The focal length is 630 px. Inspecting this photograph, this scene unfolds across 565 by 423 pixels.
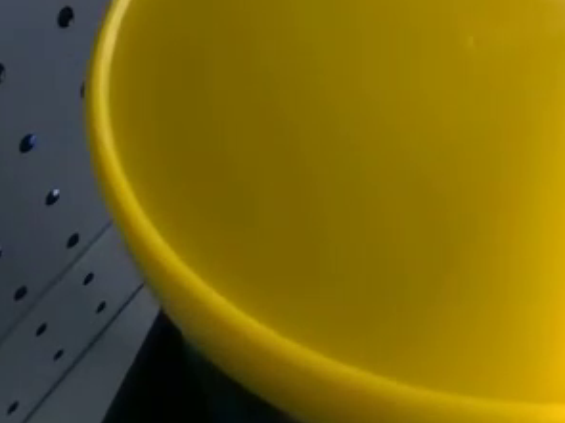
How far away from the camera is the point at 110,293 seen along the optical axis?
0.245 m

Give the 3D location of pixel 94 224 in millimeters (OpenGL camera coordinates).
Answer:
(-64, -5, -218)

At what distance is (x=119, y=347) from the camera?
0.249 m

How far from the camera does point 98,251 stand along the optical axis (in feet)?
0.744

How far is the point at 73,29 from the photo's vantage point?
6.64 inches

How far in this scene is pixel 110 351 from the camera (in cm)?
24.8

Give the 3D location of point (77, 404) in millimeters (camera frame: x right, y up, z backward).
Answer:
(-78, -74, -237)

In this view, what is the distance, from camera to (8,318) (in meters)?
0.199

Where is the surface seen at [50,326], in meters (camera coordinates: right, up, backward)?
(-0.081, -0.041, -0.221)

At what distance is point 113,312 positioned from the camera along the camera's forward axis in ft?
0.834

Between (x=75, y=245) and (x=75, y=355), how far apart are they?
5.5 centimetres

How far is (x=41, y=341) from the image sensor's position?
22.0 centimetres

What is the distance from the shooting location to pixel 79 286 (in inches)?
8.83
